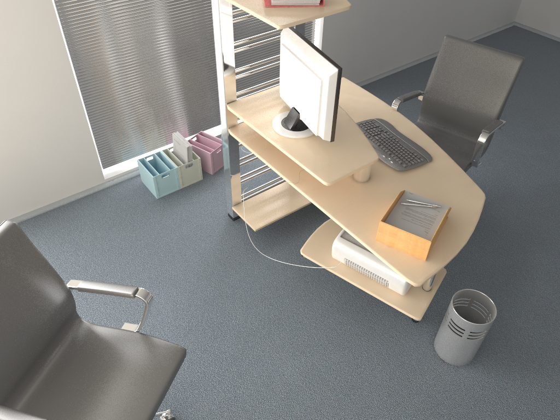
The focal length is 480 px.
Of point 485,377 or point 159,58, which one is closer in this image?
point 485,377

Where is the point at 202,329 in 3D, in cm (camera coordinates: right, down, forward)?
(-42, 65, 262)

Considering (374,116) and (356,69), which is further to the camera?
(356,69)

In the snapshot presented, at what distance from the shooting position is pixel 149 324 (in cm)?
264

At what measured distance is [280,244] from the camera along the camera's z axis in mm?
3094

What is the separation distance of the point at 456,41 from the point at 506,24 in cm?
341

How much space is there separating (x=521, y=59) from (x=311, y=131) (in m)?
1.34

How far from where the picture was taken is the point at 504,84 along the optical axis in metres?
2.84

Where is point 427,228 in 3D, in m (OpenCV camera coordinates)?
(0.63, 0.08, 2.08)

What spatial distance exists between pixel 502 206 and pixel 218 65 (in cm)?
219

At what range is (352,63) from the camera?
4.41 metres

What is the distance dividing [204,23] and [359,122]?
4.48 ft

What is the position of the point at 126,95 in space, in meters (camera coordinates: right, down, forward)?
(-1.04, -0.77, 3.28)

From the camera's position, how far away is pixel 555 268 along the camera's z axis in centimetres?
299

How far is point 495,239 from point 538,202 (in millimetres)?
564

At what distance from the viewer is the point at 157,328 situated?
2.62 m

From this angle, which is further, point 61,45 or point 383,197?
point 61,45

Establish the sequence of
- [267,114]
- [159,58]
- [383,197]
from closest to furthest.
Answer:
[383,197] < [267,114] < [159,58]

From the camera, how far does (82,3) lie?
9.13 ft

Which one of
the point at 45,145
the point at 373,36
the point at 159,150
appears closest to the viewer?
the point at 45,145

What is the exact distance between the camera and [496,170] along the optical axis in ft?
12.1

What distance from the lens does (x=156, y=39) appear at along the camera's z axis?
3.18 m

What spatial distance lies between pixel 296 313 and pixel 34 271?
1.40 meters
